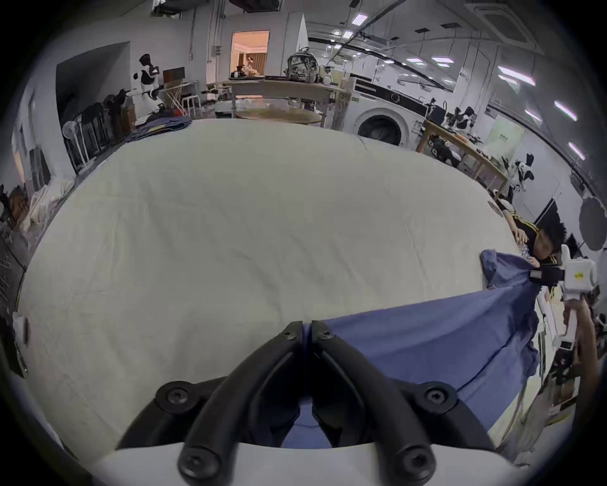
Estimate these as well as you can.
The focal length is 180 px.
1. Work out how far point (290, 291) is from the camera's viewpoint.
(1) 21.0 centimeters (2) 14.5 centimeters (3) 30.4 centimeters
(1)
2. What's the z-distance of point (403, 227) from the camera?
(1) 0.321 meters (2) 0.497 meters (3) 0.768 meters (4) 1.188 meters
(1)
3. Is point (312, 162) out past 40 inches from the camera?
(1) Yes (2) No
(2)
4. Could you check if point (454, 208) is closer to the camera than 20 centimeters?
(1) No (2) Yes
(1)
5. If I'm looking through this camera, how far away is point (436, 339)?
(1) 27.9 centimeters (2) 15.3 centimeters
(2)
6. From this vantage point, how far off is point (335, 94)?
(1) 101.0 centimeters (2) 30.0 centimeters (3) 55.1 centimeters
(1)
